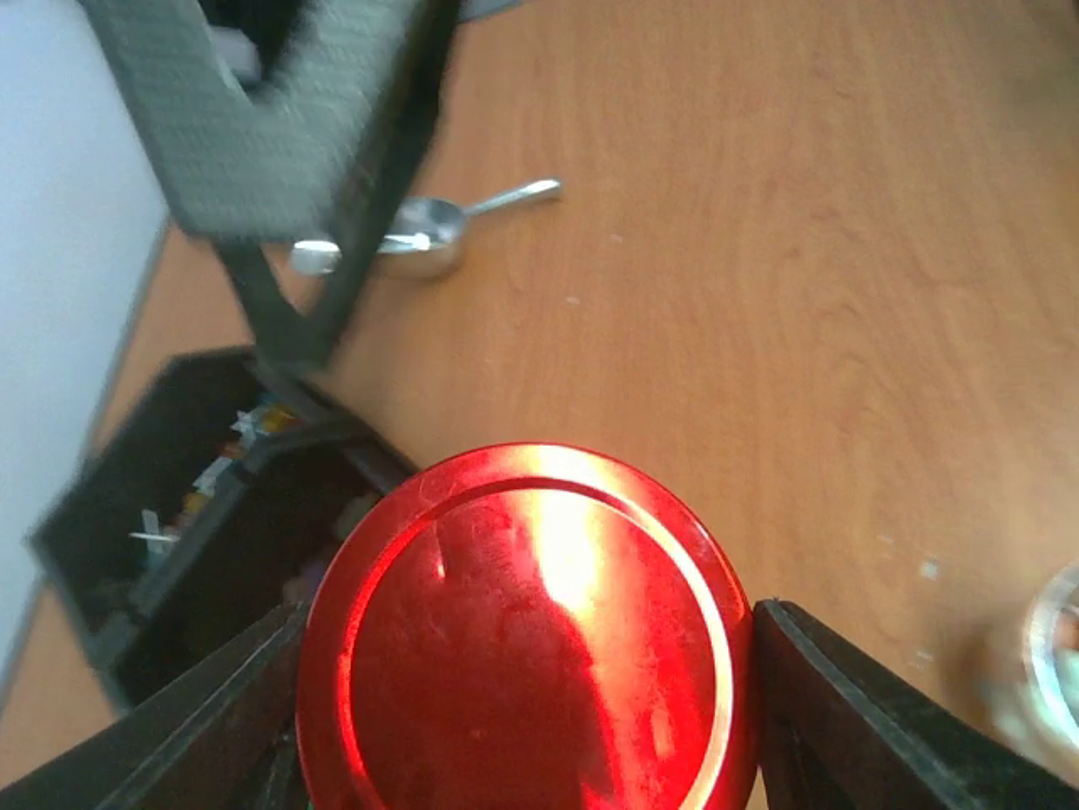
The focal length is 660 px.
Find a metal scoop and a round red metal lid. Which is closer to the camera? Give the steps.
Metal scoop: pixel (422, 245), depth: about 42.5 cm
Round red metal lid: pixel (530, 633), depth: about 8.4 cm
Compare the depths: 8.4 < 42.5
Answer: round red metal lid
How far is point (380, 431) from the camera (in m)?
0.421
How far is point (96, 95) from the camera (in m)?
0.627
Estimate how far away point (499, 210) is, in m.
0.458
